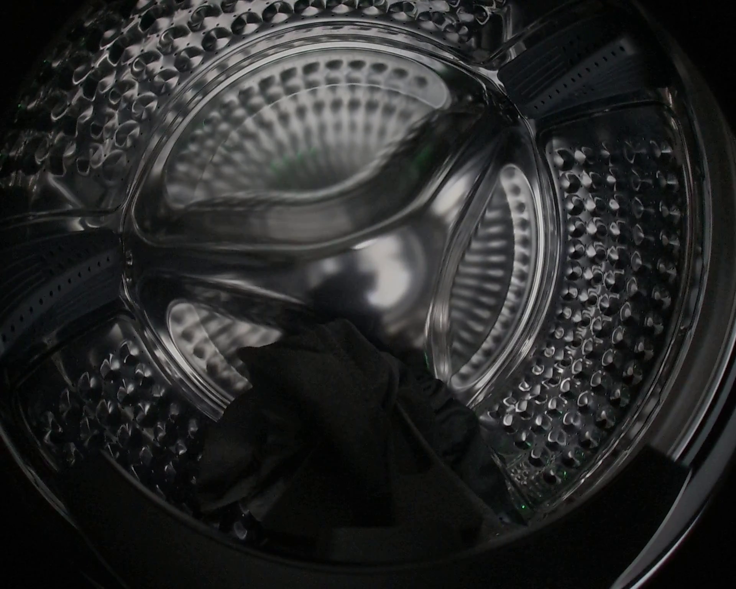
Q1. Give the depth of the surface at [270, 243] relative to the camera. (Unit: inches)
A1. approx. 5.1 inches

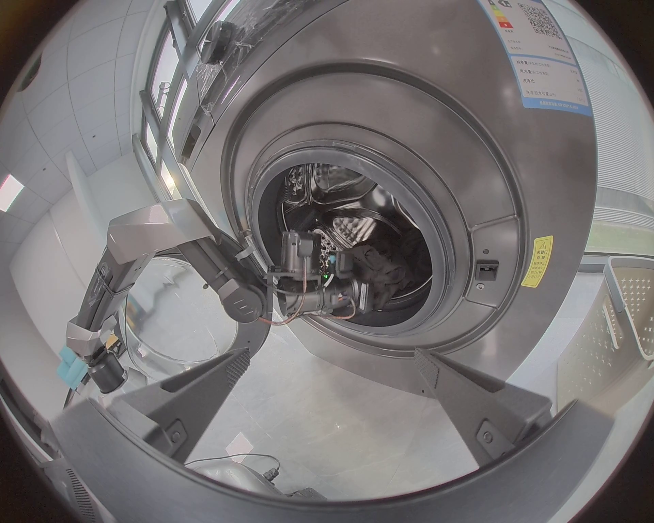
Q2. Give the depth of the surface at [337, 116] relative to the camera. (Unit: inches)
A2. approx. 5.0 inches

